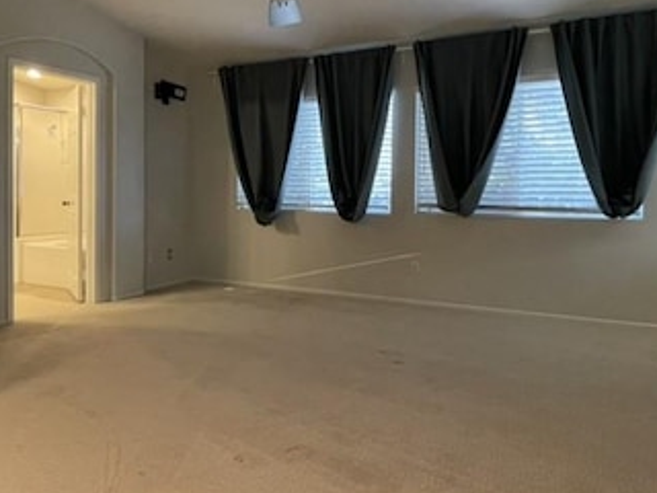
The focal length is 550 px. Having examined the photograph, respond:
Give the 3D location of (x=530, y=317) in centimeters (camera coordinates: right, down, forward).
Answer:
(166, 56, 465)

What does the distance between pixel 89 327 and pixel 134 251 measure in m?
1.33

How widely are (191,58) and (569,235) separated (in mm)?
4156

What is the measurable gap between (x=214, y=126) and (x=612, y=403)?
15.2 ft

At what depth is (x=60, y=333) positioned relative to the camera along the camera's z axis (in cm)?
400

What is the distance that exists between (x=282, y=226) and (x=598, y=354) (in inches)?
125

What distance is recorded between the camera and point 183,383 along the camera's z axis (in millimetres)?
3062

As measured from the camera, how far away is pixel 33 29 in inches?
163

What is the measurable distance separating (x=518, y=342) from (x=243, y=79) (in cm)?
369

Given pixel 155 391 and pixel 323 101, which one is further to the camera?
pixel 323 101

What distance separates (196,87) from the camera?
5974mm

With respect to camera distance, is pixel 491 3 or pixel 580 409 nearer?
pixel 580 409

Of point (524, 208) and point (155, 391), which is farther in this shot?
point (524, 208)

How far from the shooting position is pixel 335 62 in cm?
513

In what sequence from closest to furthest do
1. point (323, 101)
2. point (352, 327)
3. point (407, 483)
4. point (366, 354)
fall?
point (407, 483) < point (366, 354) < point (352, 327) < point (323, 101)

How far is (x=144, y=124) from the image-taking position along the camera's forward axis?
5.40 metres

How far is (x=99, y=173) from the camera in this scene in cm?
493

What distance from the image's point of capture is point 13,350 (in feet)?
11.8

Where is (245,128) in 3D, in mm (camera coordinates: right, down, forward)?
(-879, -1264, 5705)

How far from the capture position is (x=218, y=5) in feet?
14.5

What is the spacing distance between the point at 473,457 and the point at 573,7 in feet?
11.2

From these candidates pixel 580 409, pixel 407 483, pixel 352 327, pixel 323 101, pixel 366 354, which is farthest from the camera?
pixel 323 101

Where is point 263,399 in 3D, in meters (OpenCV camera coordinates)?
(-0.33, 0.75, 2.86)
